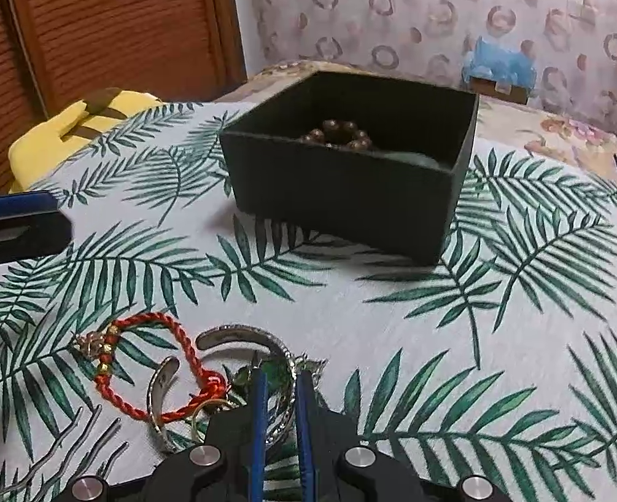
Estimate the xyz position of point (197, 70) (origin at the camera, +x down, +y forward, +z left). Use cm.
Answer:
(-63.6, 117.1, 36.8)

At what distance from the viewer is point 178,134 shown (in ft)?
1.159

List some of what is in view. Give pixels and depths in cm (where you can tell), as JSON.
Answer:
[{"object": "red cord bracelet", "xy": [153, 360]}, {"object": "black box", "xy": [344, 188], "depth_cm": 18.6}, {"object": "brown bead bracelet", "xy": [337, 133]}]

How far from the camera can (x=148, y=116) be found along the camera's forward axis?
0.413 meters

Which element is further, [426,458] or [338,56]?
[338,56]

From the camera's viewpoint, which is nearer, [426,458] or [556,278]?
[426,458]

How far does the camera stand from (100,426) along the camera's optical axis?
13.4cm

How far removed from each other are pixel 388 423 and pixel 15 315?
22.7 centimetres

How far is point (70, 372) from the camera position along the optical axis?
15.5cm

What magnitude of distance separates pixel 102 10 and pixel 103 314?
0.992 metres

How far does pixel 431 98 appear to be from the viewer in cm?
24.7

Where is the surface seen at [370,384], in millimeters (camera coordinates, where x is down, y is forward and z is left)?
(53, 145, -26)

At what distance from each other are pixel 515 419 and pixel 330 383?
0.262 feet

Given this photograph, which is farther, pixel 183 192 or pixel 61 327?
pixel 183 192

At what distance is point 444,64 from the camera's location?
178.0 centimetres

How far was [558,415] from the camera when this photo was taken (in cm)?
12.2

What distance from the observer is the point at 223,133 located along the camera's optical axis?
19.9 centimetres

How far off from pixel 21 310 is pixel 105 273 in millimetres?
66
